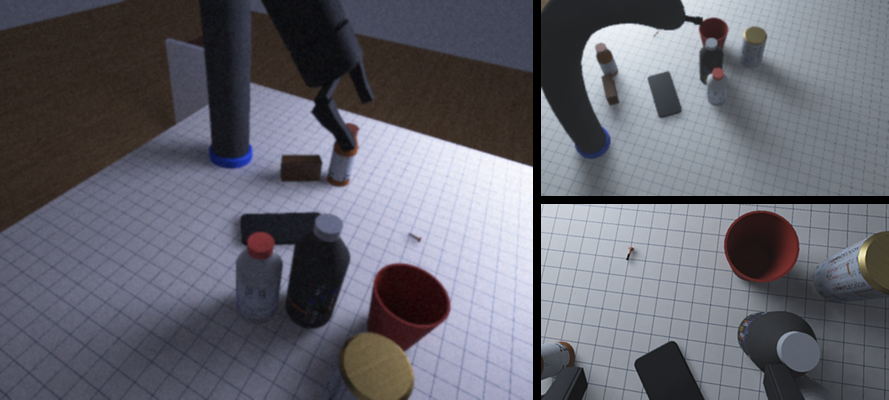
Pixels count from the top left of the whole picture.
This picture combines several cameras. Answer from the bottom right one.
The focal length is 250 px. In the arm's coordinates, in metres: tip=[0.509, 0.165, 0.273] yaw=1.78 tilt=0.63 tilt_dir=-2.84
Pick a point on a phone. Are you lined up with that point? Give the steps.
Phone: pixel (671, 386)
Spot straight below the gripper: (698, 337)
Gap right in the picture ≈ -0.038 m
Gap up in the picture ≈ -0.065 m
Picture right, in the arm's axes = (cos(yaw), sin(yaw)) = (cos(1.78), sin(1.78)) = (-0.208, 0.978)
Picture up, in the arm's axes = (-sin(yaw), cos(yaw)) = (-0.978, -0.208)
Move = gap right * picture right + gap up * picture up = -0.038 * (-0.208, 0.978) + (-0.065) * (-0.978, -0.208) = (0.071, -0.024) m
Target = tip + move = (0.509, 0.165) + (0.071, -0.024) = (0.580, 0.141) m
Distance to move = sqrt(0.071^2 + (-0.024)^2) = 0.075 m
Lined up (within 0.02 m)? 0.075 >= 0.02, so no
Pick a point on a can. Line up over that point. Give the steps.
Can: pixel (857, 271)
Spot straight below the gripper: (698, 337)
Gap right in the picture ≈ 0.169 m
Gap up in the picture ≈ 0.072 m
Picture right, in the arm's axes = (cos(yaw), sin(yaw)) = (cos(1.78), sin(1.78)) = (-0.208, 0.978)
Picture up, in the arm's axes = (-sin(yaw), cos(yaw)) = (-0.978, -0.208)
Move = gap right * picture right + gap up * picture up = 0.169 * (-0.208, 0.978) + 0.072 * (-0.978, -0.208) = (-0.106, 0.150) m
Target = tip + move = (0.509, 0.165) + (-0.106, 0.150) = (0.403, 0.315) m
Distance to move = sqrt((-0.106)^2 + 0.150^2) = 0.184 m
Lined up before moving (within 0.02 m)? 0.184 >= 0.02, so no
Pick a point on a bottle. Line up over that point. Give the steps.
Bottle: pixel (774, 343)
Spot straight below the gripper: (698, 337)
Gap right in the picture ≈ 0.075 m
Gap up in the picture ≈ 0.006 m (measured in the arm's xy plane; from this camera angle, the point appears below the landing spot)
Picture right, in the arm's axes = (cos(yaw), sin(yaw)) = (cos(1.78), sin(1.78)) = (-0.208, 0.978)
Picture up, in the arm's axes = (-sin(yaw), cos(yaw)) = (-0.978, -0.208)
Move = gap right * picture right + gap up * picture up = 0.075 * (-0.208, 0.978) + 0.006 * (-0.978, -0.208) = (-0.021, 0.072) m
Target = tip + move = (0.509, 0.165) + (-0.021, 0.072) = (0.488, 0.237) m
Distance to move = sqrt((-0.021)^2 + 0.072^2) = 0.075 m
Lined up before moving (within 0.02 m)? 0.075 >= 0.02, so no
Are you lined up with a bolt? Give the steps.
Bolt: pixel (629, 253)
Spot straight below the gripper: (698, 337)
Gap right in the picture ≈ -0.104 m
Gap up in the picture ≈ 0.128 m
Picture right, in the arm's axes = (cos(yaw), sin(yaw)) = (cos(1.78), sin(1.78)) = (-0.208, 0.978)
Picture up, in the arm's axes = (-sin(yaw), cos(yaw)) = (-0.978, -0.208)
Move = gap right * picture right + gap up * picture up = -0.104 * (-0.208, 0.978) + 0.128 * (-0.978, -0.208) = (-0.104, -0.128) m
Target = tip + move = (0.509, 0.165) + (-0.104, -0.128) = (0.405, 0.037) m
Distance to move = sqrt((-0.104)^2 + (-0.128)^2) = 0.165 m
Lined up (within 0.02 m)? 0.165 >= 0.02, so no
